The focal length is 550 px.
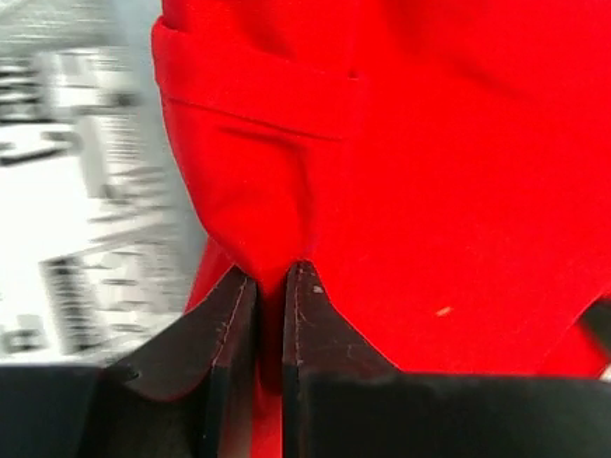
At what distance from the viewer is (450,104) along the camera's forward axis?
20.1 centimetres

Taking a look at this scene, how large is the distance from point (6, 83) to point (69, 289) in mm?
111

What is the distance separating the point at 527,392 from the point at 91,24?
309 mm

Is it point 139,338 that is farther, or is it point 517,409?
point 139,338

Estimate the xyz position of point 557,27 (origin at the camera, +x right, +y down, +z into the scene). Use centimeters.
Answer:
(9.1, -7.3, 19.7)

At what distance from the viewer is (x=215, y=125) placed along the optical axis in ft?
0.398

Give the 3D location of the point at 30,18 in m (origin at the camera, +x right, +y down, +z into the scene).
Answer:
(-0.143, -0.109, 0.274)

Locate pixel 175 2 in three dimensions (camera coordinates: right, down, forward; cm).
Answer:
(-2.8, -5.0, 11.7)

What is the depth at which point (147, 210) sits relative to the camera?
0.304 meters

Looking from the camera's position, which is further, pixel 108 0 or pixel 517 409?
pixel 108 0

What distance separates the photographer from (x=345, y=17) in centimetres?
13.3

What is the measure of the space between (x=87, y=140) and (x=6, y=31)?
0.066 metres

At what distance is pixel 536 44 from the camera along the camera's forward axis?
0.647ft

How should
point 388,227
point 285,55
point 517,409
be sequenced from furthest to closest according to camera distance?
point 388,227, point 285,55, point 517,409

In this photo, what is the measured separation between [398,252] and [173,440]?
0.510ft

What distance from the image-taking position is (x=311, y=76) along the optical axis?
0.412 ft

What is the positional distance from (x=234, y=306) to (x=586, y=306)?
0.191 metres

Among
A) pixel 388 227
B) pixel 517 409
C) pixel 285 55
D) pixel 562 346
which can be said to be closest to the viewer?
pixel 517 409

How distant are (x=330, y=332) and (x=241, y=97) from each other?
5.7 centimetres

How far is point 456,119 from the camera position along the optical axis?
20.3cm

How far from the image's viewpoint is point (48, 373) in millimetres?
38

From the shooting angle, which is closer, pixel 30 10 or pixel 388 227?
pixel 388 227

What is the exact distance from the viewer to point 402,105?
193mm
